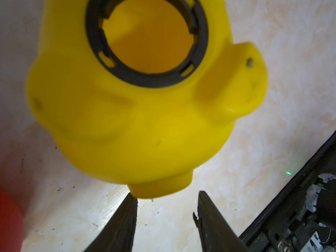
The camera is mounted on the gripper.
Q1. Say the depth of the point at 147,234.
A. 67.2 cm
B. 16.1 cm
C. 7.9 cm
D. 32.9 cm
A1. B

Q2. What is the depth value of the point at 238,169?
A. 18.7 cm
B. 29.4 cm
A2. A

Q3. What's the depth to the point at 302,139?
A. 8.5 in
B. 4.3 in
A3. A

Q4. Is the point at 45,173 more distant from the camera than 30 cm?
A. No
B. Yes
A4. A

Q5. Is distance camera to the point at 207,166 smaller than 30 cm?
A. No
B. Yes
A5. B

